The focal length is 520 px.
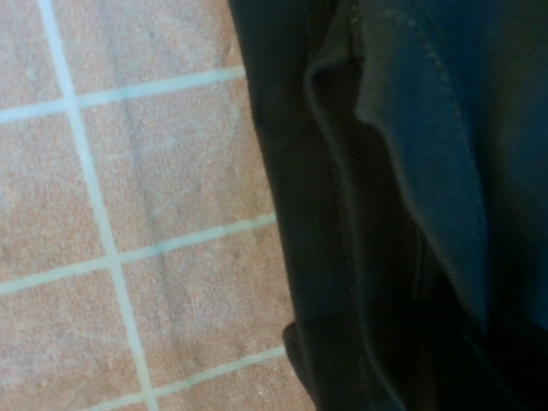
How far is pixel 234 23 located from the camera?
0.125 meters

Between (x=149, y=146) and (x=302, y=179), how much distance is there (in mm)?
39

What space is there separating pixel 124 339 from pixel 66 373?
17mm

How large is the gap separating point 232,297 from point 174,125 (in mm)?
50

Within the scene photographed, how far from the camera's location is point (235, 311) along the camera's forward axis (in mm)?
149

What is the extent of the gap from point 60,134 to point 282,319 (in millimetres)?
78

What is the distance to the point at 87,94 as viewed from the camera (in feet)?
0.405

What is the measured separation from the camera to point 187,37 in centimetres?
12.9

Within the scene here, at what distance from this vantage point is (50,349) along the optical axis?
0.135 m

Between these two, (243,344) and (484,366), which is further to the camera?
(243,344)

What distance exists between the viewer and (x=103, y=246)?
133 millimetres

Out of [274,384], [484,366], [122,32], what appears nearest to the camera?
[484,366]

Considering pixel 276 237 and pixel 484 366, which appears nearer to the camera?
pixel 484 366

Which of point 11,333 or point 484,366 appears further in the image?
point 11,333

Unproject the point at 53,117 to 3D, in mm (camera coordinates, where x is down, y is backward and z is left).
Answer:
(-21, -122, 52)

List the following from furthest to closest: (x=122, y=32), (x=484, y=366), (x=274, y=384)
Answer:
(x=274, y=384) → (x=122, y=32) → (x=484, y=366)

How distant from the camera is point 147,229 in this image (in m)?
0.136

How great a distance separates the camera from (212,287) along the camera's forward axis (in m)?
0.145

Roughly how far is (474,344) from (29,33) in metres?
0.113

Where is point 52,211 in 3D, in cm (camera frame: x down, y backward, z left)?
(0.1, -12.7, 5.4)

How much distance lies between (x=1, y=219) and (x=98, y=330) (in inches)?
1.47

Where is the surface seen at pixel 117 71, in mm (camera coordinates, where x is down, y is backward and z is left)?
(-32, -125, 37)

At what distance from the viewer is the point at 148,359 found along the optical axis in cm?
14.4
